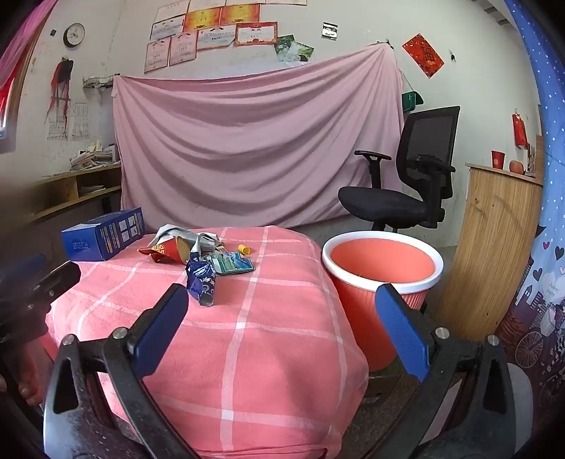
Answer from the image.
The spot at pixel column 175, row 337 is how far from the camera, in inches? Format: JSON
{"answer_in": 6.7}
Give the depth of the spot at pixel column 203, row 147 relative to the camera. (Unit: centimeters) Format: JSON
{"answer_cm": 112.2}
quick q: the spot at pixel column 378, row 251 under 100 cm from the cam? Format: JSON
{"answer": true}
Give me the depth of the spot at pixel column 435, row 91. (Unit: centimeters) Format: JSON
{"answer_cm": 106.9}
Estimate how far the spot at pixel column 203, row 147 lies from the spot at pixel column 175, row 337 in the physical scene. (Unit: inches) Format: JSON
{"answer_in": 45.1}
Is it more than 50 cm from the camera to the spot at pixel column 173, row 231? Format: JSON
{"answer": false}
